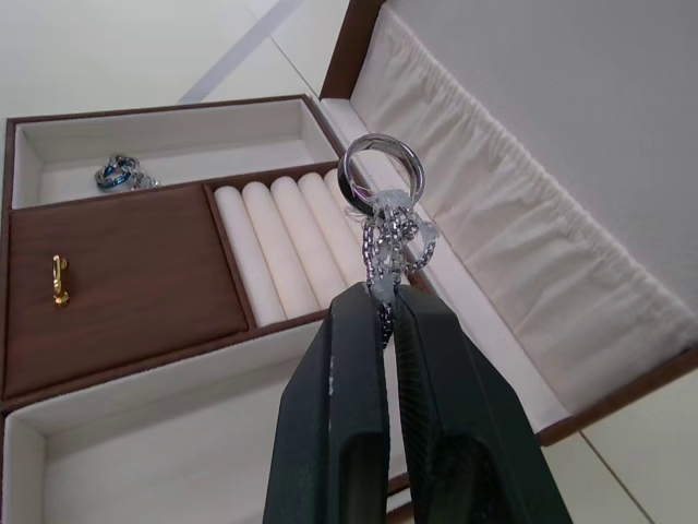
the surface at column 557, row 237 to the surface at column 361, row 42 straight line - 161 mm
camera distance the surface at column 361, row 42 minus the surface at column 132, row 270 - 84 mm
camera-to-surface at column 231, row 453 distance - 147 mm
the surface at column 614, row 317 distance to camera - 152 mm
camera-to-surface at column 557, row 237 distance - 166 mm
